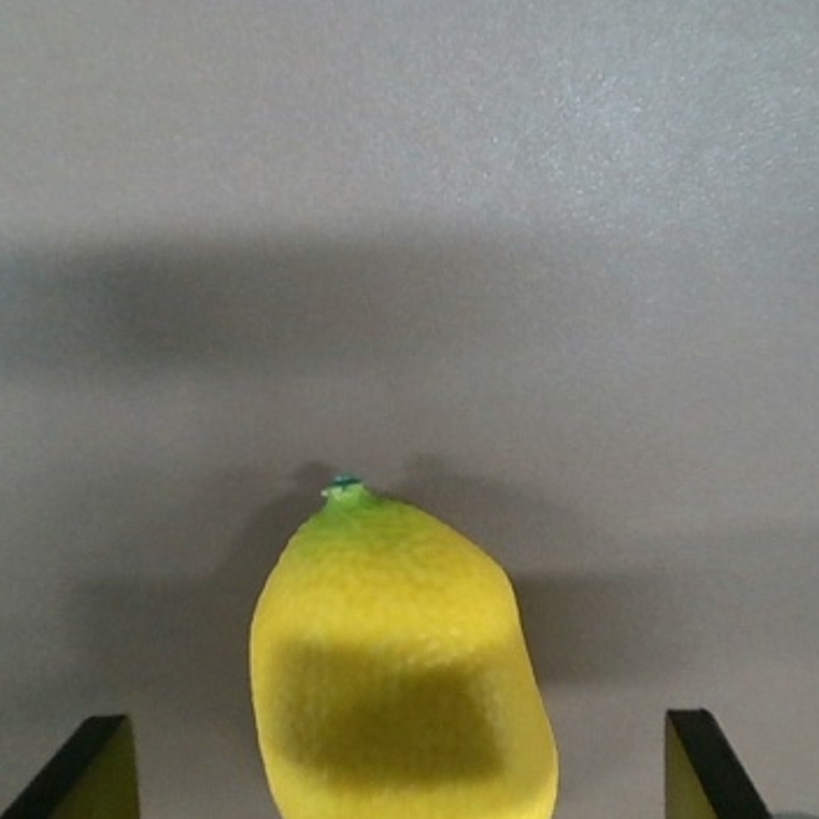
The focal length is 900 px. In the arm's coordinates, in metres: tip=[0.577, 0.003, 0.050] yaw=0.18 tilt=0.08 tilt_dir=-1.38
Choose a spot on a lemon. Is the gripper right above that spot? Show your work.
Lemon: at (406, 741)
Going straight down, the gripper lands at: (402, 721)
Gap right in the picture ≈ 0.000 m
Gap up in the picture ≈ -0.003 m
Picture right, in the arm's axes = (cos(yaw), sin(yaw)) = (cos(0.18), sin(0.18)) = (0.984, 0.179)
Picture up, in the arm's axes = (-sin(yaw), cos(yaw)) = (-0.179, 0.984)
Move = gap right × picture right + gap up × picture up = 0.000 × (0.984, 0.179) + (-0.003) × (-0.179, 0.984) = (0.001, -0.003) m
Goal = tip + move = (0.577, 0.003) + (0.001, -0.003) = (0.578, 0.000) m
Length of the move = √(0.001² + (-0.003)²) = 0.003 m
Lined up (within 0.02 m)? 0.003 < 0.02, so yes
